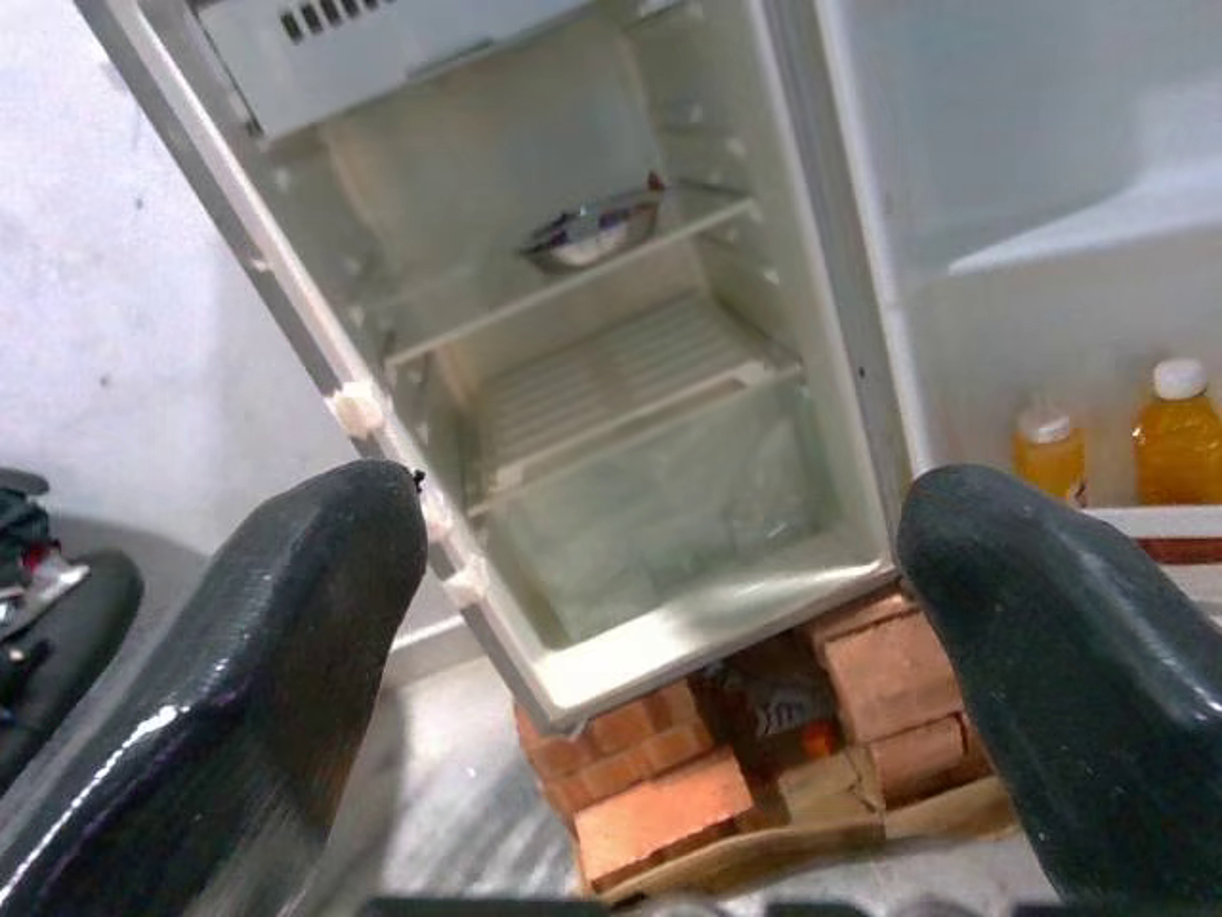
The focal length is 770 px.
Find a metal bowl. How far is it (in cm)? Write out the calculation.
Location: (592, 234)
Endpoints: (529, 260), (659, 204)
Size in pixels = √((659 − 529)² + (260 − 204)²) = 142 px
Actual size ≈ 13.0 cm
Depth = focal length × actual size ÷ size in pixels = 770 × 13.0 ÷ 142 = 70.5 cm
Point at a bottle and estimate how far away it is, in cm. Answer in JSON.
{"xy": [1177, 434], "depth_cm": 56.9}
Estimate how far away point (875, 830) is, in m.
0.839
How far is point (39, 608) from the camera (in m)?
0.945
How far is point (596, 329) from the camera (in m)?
1.000
